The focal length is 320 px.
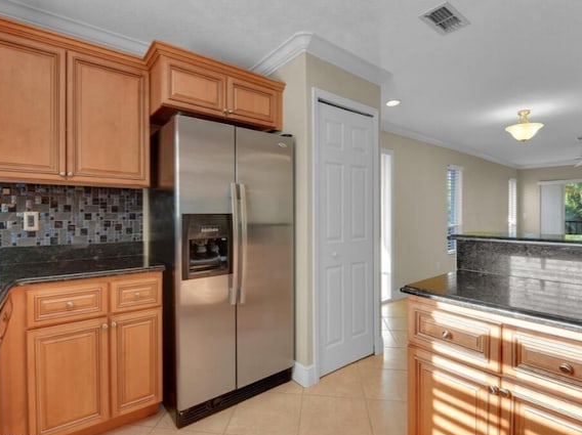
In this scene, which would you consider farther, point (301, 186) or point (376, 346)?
point (376, 346)

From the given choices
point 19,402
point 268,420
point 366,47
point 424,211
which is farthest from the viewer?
point 424,211

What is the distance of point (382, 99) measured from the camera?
11.4 feet

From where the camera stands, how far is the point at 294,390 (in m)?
2.33

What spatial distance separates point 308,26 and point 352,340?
2.43m

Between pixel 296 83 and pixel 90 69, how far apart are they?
4.51 ft

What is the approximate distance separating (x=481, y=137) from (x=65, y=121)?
5674 millimetres

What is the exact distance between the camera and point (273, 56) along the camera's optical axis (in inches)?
97.7

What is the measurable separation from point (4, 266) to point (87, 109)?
1081 mm

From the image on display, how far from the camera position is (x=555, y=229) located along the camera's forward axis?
788cm

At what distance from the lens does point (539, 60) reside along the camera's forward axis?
103 inches

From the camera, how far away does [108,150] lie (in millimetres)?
2024

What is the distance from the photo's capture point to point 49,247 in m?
2.07

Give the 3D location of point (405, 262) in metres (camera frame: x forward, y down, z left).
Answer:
(4.73, 0.66, -1.69)

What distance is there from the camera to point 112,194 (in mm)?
2333

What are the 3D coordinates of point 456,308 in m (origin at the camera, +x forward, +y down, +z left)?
(1.33, 0.38, -0.69)

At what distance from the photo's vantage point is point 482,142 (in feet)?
18.5

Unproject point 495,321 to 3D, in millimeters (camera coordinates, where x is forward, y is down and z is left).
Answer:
(1227, 398, -780)

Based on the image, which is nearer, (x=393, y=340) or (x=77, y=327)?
(x=77, y=327)

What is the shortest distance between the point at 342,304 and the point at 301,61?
192 centimetres

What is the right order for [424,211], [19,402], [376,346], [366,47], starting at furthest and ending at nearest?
[424,211], [376,346], [366,47], [19,402]

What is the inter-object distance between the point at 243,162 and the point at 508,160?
774cm

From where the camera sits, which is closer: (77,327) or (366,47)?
(77,327)
